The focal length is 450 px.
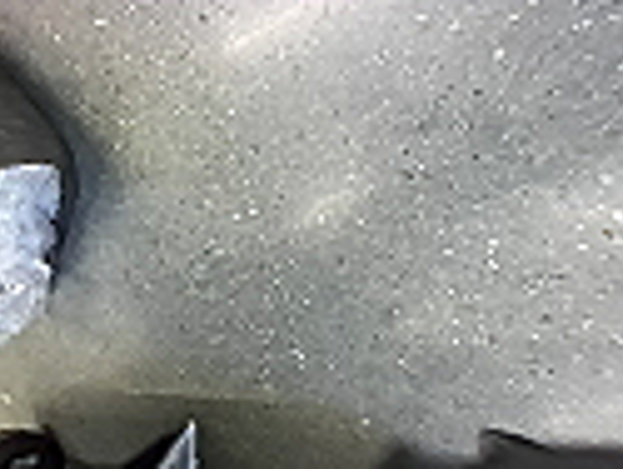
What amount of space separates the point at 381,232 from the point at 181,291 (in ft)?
0.69

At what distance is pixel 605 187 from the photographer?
25.0 centimetres

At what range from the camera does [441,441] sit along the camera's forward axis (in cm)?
33.4

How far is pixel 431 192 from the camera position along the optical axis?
292 millimetres

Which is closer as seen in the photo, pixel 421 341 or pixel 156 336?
pixel 421 341

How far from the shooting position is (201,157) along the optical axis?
369 millimetres

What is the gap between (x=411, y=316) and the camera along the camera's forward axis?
0.32 m

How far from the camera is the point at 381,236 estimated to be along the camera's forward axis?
31.5cm

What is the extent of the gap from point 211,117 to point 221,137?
0.02 m

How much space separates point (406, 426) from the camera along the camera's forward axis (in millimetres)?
344

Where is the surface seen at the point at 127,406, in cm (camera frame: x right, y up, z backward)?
(-22.0, -20.6, -52.0)

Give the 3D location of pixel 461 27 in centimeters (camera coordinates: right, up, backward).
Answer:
(8.3, 11.6, -26.0)

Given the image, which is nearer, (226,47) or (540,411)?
(540,411)

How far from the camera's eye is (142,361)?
0.48 meters

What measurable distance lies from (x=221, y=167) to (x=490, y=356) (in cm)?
23.9

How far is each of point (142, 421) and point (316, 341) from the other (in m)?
0.28

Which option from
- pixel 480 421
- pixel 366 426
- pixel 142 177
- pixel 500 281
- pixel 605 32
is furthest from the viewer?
pixel 142 177

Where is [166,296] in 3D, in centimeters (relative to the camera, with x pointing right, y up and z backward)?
(-14.3, -6.2, -43.4)

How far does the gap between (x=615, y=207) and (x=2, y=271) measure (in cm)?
52.0

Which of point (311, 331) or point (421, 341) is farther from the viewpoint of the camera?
point (311, 331)

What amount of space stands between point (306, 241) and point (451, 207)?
0.11 meters

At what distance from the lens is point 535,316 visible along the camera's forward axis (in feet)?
0.93

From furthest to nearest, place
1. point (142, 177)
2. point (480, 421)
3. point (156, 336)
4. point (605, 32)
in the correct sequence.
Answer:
point (156, 336), point (142, 177), point (480, 421), point (605, 32)
